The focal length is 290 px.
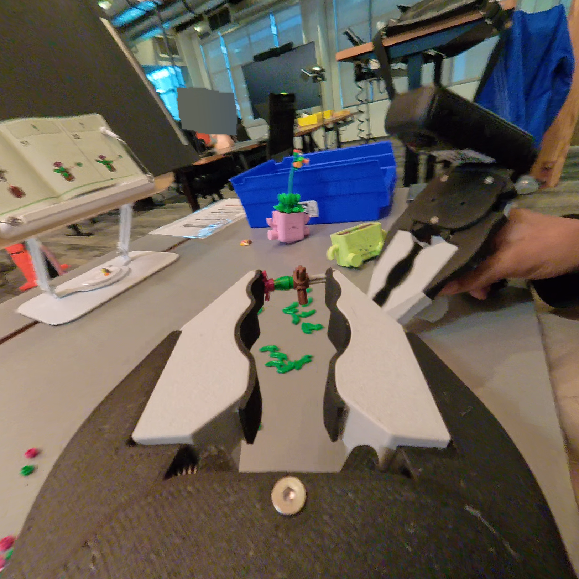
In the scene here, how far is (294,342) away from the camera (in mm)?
278

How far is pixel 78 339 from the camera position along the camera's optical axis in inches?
14.05

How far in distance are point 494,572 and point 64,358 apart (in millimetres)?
409

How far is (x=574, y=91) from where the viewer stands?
1954 mm

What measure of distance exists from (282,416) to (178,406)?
0.513ft

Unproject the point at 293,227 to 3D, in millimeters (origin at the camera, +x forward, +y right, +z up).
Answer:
(481, 6, 102)

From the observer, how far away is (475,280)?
22.3 centimetres

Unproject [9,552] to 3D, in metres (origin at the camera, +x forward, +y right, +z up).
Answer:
(0.161, -0.161, -0.151)

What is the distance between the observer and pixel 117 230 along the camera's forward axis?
3798 millimetres

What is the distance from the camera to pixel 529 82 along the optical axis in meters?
1.631

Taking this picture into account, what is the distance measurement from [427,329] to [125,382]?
25.1cm

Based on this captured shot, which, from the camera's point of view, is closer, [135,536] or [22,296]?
[135,536]

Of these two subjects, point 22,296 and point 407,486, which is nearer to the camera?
point 407,486

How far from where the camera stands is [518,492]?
0.052m

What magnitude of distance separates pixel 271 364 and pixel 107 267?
1.456 ft

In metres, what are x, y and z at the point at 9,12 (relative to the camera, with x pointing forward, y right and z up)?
(0.393, -0.364, 0.359)

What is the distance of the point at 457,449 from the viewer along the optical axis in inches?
2.34

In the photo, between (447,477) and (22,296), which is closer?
(447,477)

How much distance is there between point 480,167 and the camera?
217 mm

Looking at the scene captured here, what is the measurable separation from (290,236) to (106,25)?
1.511 feet

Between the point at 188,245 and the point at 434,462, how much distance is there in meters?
0.610
